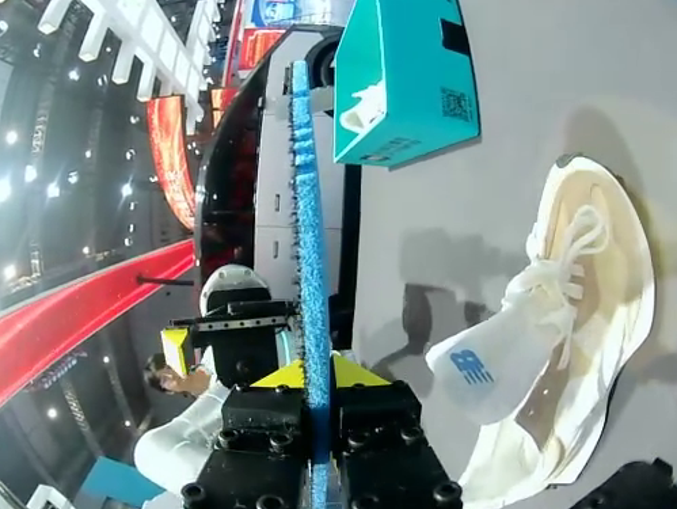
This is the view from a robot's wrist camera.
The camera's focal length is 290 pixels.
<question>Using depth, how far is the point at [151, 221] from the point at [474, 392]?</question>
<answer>7.061m</answer>
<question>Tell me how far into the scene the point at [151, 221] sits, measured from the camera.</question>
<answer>5.608m</answer>
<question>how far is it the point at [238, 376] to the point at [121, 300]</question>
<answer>6.245m</answer>
